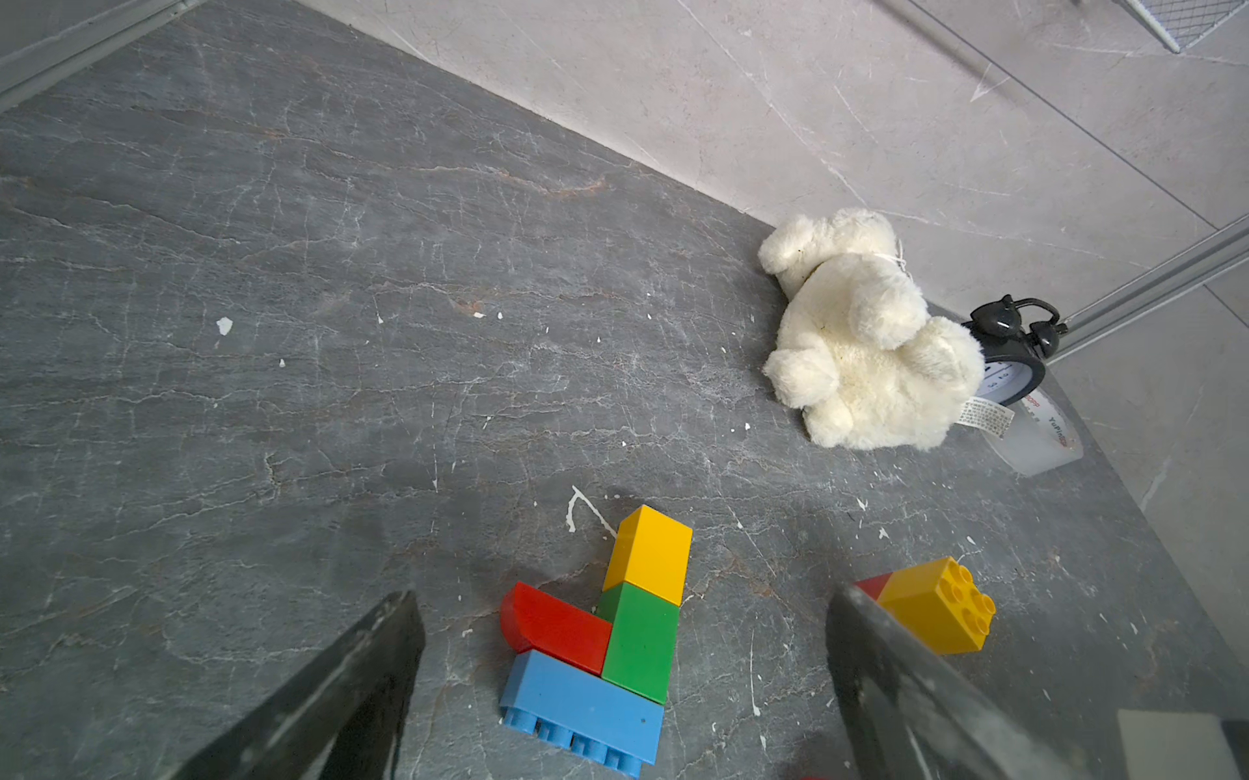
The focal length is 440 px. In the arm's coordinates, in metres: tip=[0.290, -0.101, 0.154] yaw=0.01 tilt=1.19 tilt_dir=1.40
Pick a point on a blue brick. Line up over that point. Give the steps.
Blue brick: pixel (561, 705)
Where the gripper would land: (507, 682)
Gap right in the picture: about 0.021 m
Gap up in the picture: about -0.008 m
Picture right, in the arm's axes = (cos(yaw), sin(yaw)) = (cos(0.01), sin(0.01)) = (1.000, 0.010)
Picture up, in the arm's axes = (-sin(yaw), cos(yaw)) = (-0.010, 1.000)
Move = gap right * picture right + gap up * picture up = 0.021 * (1.000, 0.010) + (-0.008) * (-0.010, 1.000) = (0.021, -0.008) m
Goal = tip + move = (0.290, -0.101) + (0.021, -0.008) = (0.311, -0.109) m
Length of the move = sqrt(0.021^2 + (-0.008)^2) = 0.022 m
Lined up to begin with (within 0.02 m)? 0.022 >= 0.02, so no
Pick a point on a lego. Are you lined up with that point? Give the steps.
Lego: pixel (544, 624)
Where the gripper would land: (507, 682)
Gap right in the picture: about 0.010 m
Gap up in the picture: about 0.018 m
Picture right, in the arm's axes = (cos(yaw), sin(yaw)) = (cos(0.01), sin(0.01)) = (1.000, 0.010)
Picture up, in the arm's axes = (-sin(yaw), cos(yaw)) = (-0.010, 1.000)
Move = gap right * picture right + gap up * picture up = 0.010 * (1.000, 0.010) + 0.018 * (-0.010, 1.000) = (0.010, 0.018) m
Goal = tip + move = (0.290, -0.101) + (0.010, 0.018) = (0.300, -0.083) m
Length of the move = sqrt(0.010^2 + 0.018^2) = 0.021 m
Lined up (within 0.02 m)? 0.021 >= 0.02, so no
